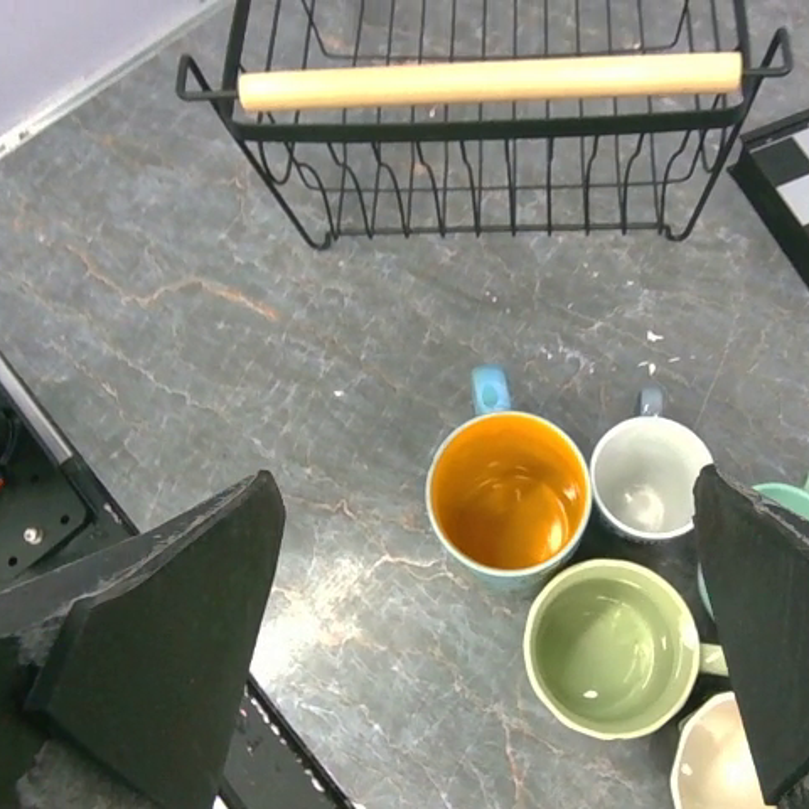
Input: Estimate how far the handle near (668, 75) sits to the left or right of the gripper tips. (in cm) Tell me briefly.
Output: It's 8.6 cm right.
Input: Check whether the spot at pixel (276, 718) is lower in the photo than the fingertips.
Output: Yep.
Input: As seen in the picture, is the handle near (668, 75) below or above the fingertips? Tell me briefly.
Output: In the picture, the handle near (668, 75) is above the fingertips.
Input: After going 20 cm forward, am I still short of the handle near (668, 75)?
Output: Yep.
